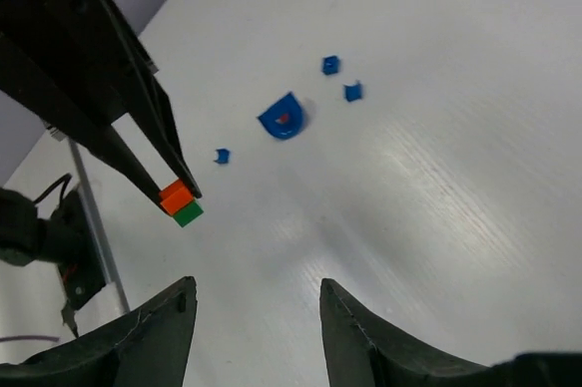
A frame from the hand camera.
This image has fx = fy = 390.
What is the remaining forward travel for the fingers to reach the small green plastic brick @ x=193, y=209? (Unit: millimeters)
73 millimeters.
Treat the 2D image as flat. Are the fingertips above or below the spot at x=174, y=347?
Above.
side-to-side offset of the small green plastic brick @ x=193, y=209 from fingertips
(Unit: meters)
0.039 meters left.
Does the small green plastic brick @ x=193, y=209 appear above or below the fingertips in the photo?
Above.
